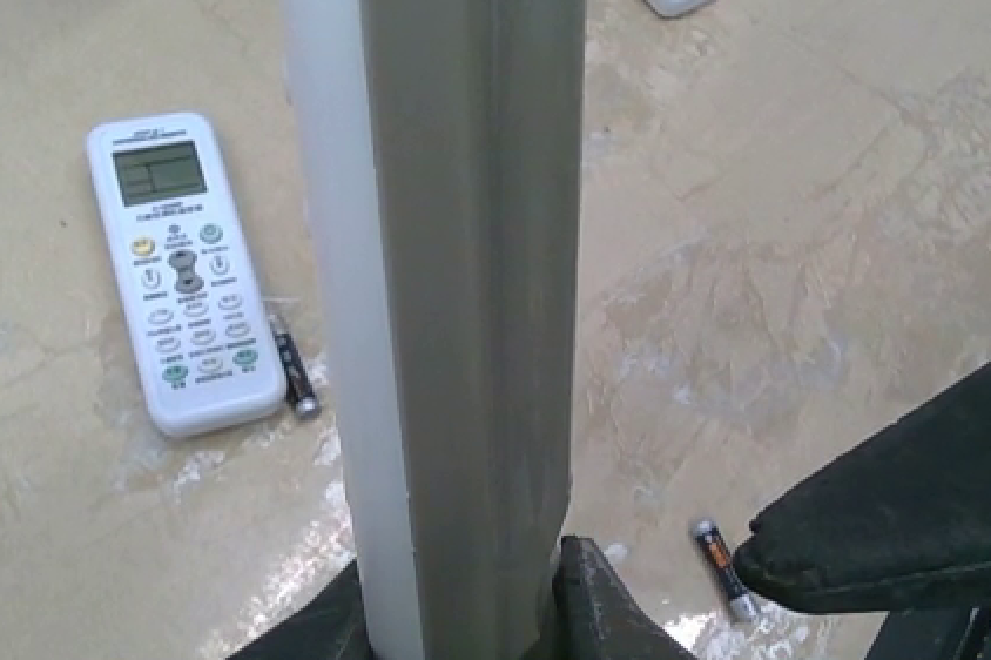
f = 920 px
the white remote at (186, 278) width across (inches): 1.9
